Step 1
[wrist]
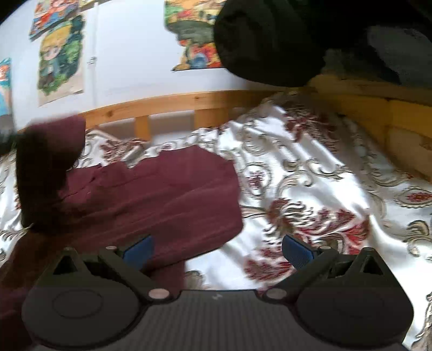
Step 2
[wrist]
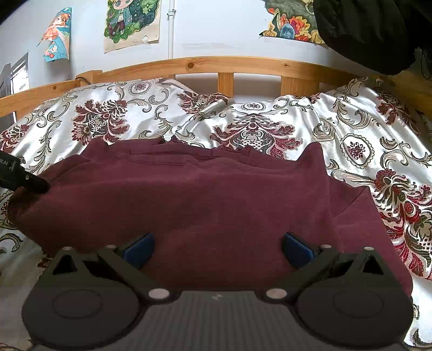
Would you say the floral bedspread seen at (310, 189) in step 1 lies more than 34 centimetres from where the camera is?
no

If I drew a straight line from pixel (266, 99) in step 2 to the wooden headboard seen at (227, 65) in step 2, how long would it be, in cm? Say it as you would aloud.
sixteen centimetres

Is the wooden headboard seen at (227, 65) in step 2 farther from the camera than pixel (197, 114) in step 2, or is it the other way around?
the wooden headboard seen at (227, 65) in step 2

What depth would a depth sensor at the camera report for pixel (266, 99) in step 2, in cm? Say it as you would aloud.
fifty-five centimetres

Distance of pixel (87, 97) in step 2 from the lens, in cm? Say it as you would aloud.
forty centimetres

